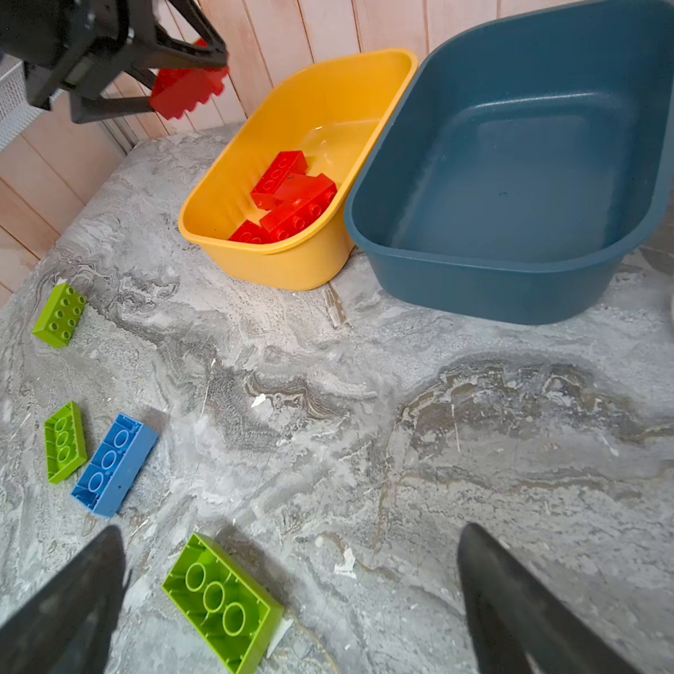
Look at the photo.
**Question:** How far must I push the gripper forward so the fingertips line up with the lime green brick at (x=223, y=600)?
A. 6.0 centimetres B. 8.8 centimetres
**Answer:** A

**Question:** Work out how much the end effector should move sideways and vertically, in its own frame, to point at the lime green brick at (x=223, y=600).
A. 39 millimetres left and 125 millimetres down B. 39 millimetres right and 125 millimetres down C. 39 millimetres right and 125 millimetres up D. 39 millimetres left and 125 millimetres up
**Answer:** A

